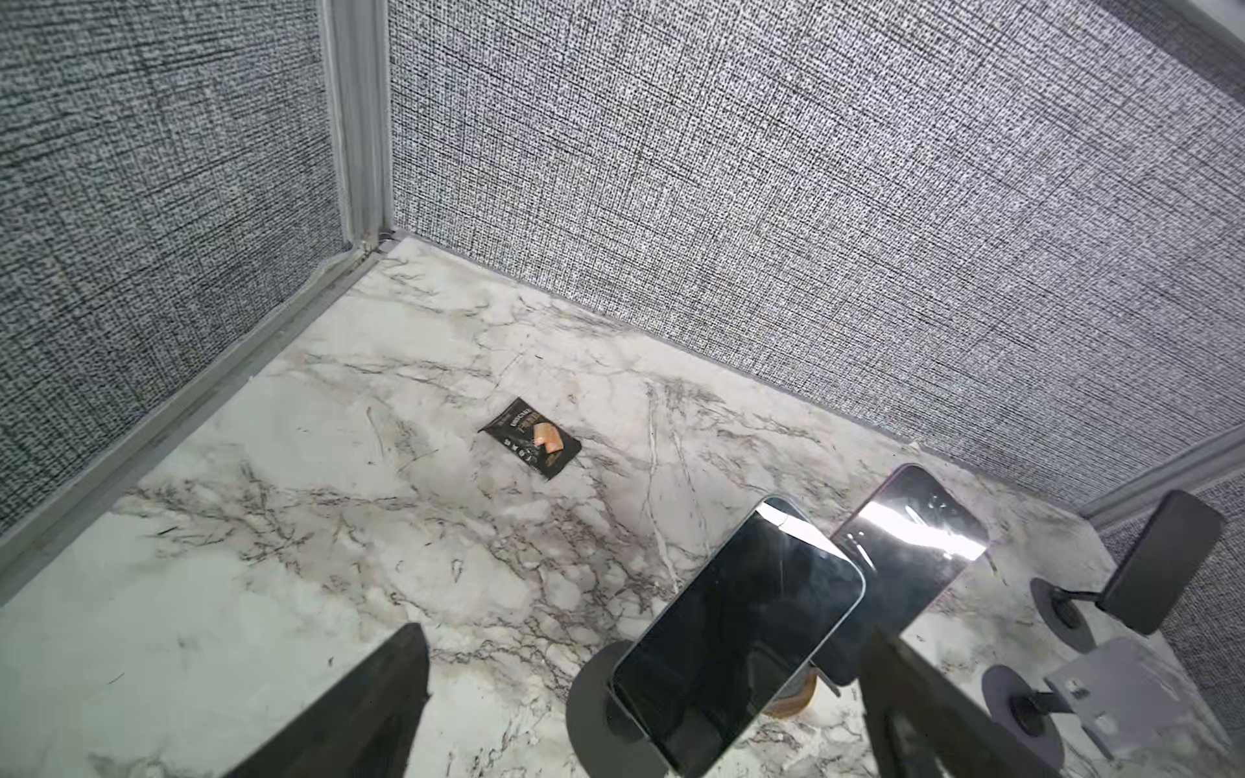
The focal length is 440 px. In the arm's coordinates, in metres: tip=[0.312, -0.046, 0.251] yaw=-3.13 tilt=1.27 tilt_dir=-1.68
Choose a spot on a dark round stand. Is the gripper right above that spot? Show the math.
Dark round stand: pixel (616, 752)
Spot straight below the gripper: (485, 774)
Error right in the image ≈ 0.080 m
Error up in the image ≈ 0.013 m
Image right, in the arm's axes = (cos(yaw), sin(yaw)) = (cos(-3.13), sin(-3.13)) = (-1.000, -0.012)
Image up, in the arm's axes = (-sin(yaw), cos(yaw)) = (0.012, -1.000)
Move = error right × image right + error up × image up = 0.080 × (-1.000, -0.012) + 0.013 × (0.012, -1.000) = (-0.080, -0.014) m
New position = tip + move = (0.312, -0.046) + (-0.080, -0.014) = (0.232, -0.060) m
Distance to move = √((-0.080)² + (-0.014)²) = 0.081 m
Lined up (within 0.02 m)? 0.081 ≥ 0.02, so no
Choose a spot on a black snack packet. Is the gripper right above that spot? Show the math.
Black snack packet: pixel (521, 425)
Spot straight below the gripper: (485, 774)
Error right in the image ≈ -0.025 m (measured parallel to the ground, though from here the point appears right of the landing spot)
Error up in the image ≈ 0.223 m
Image right, in the arm's axes = (cos(yaw), sin(yaw)) = (cos(-3.13), sin(-3.13)) = (-1.000, -0.012)
Image up, in the arm's axes = (-sin(yaw), cos(yaw)) = (0.012, -1.000)
Move = error right × image right + error up × image up = -0.025 × (-1.000, -0.012) + 0.223 × (0.012, -1.000) = (0.028, -0.223) m
New position = tip + move = (0.312, -0.046) + (0.028, -0.223) = (0.340, -0.269) m
Distance to move = √(0.028² + (-0.223)²) = 0.225 m
Lined up (within 0.02 m)? 0.225 ≥ 0.02, so no
